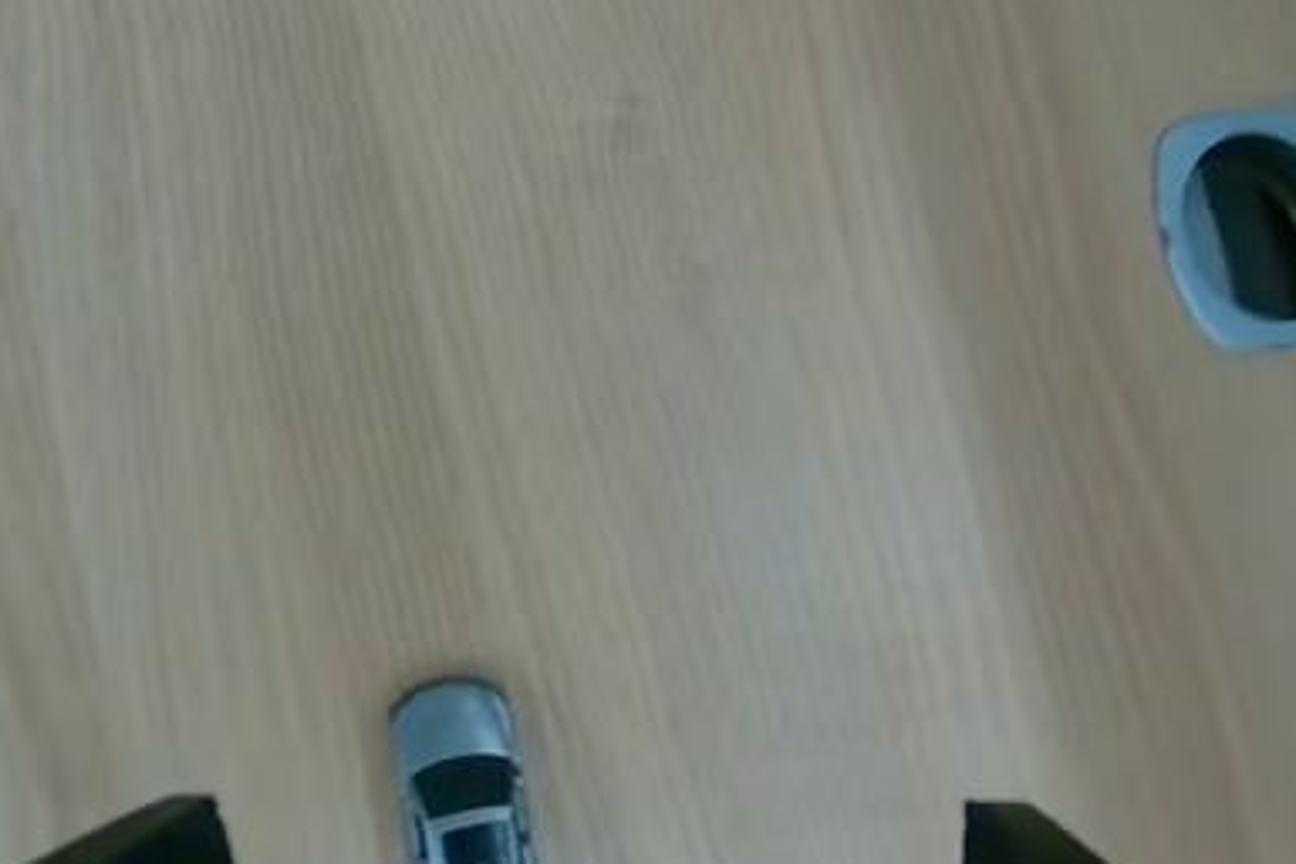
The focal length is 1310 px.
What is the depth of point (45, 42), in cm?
29.9
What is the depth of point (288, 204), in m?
0.31
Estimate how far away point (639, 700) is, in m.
0.31
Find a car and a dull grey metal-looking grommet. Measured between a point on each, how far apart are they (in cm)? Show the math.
Car: pixel (457, 750), depth ≈ 28.4 cm
Dull grey metal-looking grommet: pixel (1284, 210), depth ≈ 37.6 cm
Offset in the image plane ≈ 25.8 cm
Depth offset = 37.6 − 28.4 = 9.2 cm
Straight-line distance = √(offset in the image plane² + depth offset²) = √(25.8² + 9.2²) = 27.4 cm
